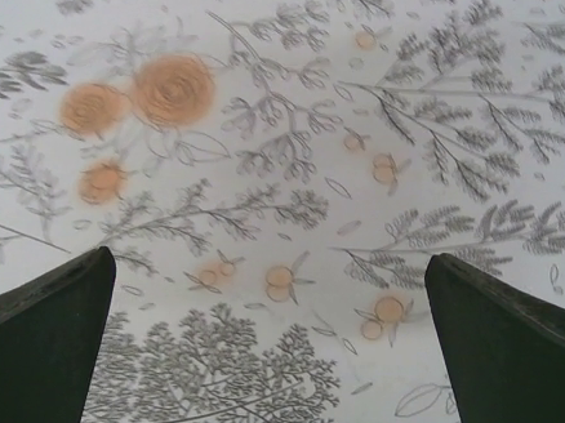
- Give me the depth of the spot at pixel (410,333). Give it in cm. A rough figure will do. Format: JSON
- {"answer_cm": 21}
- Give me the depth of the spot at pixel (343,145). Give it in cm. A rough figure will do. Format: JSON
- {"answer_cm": 23}
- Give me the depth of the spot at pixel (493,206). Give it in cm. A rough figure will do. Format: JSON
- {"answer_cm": 22}
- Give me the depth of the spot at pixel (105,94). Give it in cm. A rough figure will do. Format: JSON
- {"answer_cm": 24}
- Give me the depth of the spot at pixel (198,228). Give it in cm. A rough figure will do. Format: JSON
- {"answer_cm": 23}
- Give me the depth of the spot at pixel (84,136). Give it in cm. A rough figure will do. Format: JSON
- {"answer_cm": 24}
